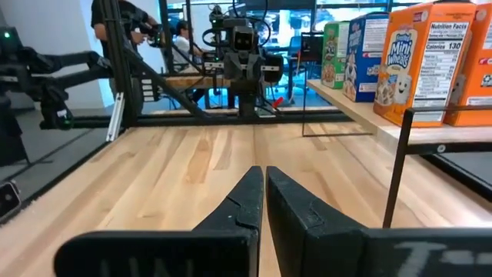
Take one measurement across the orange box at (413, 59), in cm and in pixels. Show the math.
Physical span: about 7.7 cm
Edge pixels: (383, 53), (456, 68)
Span in pixels = sqrt((456 - 383)^2 + (68 - 53)^2) = 75 px
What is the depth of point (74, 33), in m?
3.347
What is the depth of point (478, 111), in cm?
25.7
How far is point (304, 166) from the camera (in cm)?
50.4
